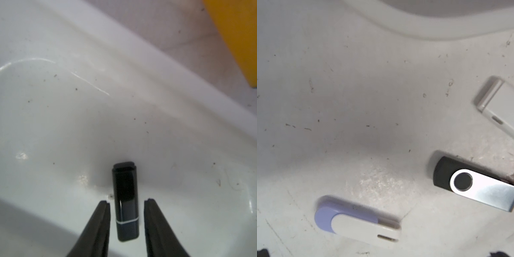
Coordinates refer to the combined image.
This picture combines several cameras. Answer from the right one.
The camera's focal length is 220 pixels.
Prompt: Let me know the length of the lilac drive near (x=357, y=226). Tell me briefly.
Response: Somewhere around 2.4 inches.

